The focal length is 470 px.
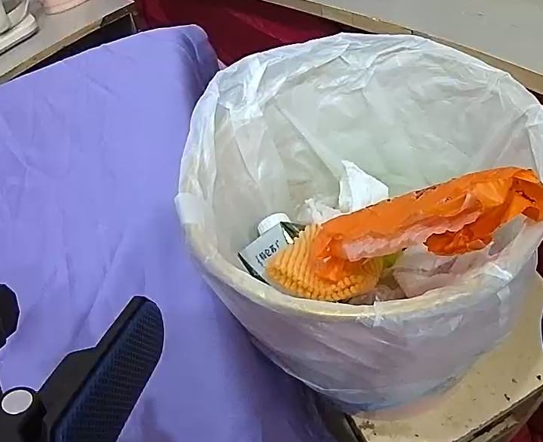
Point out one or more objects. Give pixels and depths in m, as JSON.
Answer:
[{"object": "purple cloth", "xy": [46, 177], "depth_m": 0.384}, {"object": "orange plastic bag", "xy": [442, 218], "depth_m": 0.206}, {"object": "curved counter", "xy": [502, 16], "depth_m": 0.355}, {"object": "low wooden stool", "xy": [448, 434], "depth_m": 0.388}, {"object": "white plastic bag", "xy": [471, 343], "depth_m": 0.251}]

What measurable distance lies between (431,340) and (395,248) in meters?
0.052

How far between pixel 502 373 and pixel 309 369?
0.800 feet

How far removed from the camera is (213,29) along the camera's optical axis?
0.783 m

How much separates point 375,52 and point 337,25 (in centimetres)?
14.4

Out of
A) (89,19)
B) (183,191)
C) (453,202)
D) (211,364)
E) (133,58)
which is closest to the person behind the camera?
(453,202)

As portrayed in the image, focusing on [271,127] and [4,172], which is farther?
[4,172]

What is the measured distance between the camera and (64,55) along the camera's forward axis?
0.730 meters

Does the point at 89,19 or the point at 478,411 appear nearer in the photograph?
the point at 478,411

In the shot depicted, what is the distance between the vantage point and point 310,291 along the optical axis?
0.281 meters

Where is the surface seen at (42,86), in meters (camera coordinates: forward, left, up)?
(0.515, 0.289, 0.154)

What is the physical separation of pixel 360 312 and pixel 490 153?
20.4cm

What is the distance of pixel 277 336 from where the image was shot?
261 mm

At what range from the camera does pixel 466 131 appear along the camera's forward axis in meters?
0.356

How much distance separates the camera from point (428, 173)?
41.4 cm

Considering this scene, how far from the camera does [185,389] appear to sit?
23.7 cm

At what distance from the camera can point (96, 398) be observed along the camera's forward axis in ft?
0.283

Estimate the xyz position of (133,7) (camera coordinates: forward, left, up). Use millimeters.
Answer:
(756, 259, 367)
